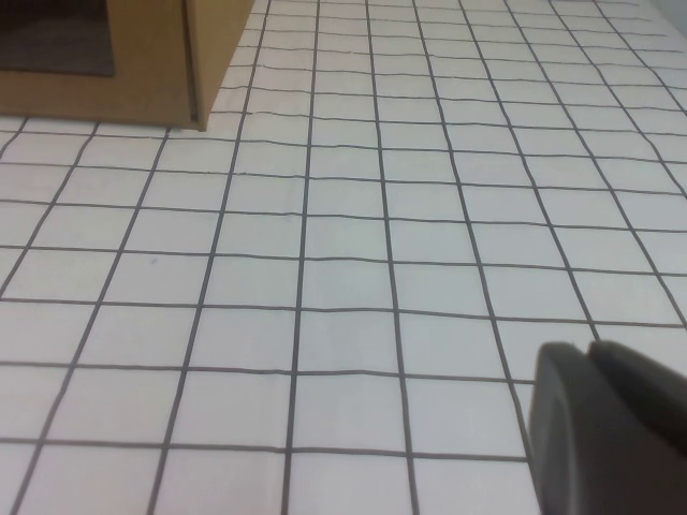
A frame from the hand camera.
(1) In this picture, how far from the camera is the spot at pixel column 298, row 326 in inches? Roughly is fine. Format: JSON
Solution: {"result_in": 12}
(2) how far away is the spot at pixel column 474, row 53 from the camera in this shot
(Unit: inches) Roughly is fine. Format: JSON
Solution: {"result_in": 23}
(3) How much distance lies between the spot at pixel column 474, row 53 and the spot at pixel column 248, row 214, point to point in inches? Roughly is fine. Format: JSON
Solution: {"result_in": 12}
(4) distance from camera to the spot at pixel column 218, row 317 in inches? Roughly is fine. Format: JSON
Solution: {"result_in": 12}
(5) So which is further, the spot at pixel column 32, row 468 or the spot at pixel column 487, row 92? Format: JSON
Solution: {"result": "spot at pixel column 487, row 92"}
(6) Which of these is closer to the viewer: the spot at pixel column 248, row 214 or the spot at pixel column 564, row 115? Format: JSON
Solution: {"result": "spot at pixel column 248, row 214"}
